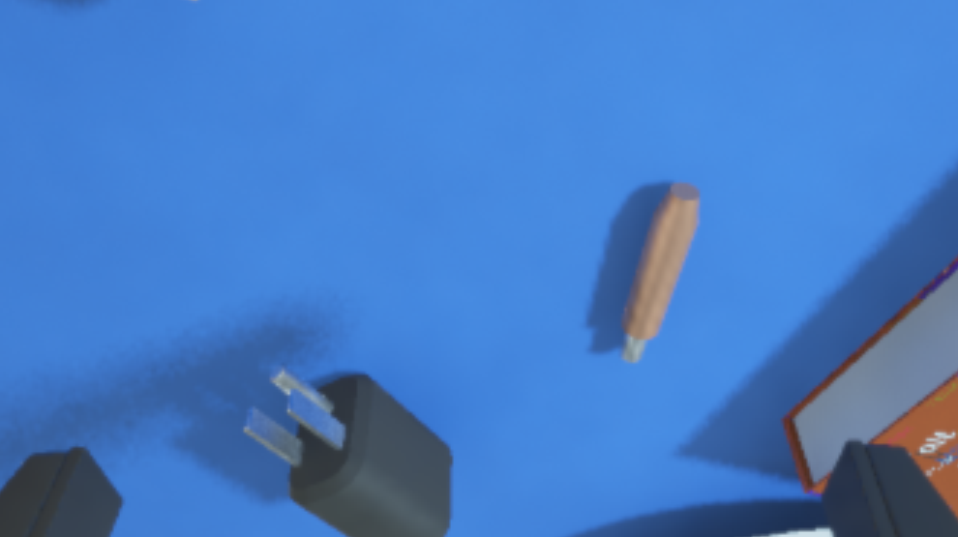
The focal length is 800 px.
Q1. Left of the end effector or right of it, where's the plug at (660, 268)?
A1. right

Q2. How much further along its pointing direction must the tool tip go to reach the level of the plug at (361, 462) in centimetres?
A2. 4.1

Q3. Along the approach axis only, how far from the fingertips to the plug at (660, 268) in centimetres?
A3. 6.4

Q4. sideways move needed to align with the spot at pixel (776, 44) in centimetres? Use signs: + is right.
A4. 5.3

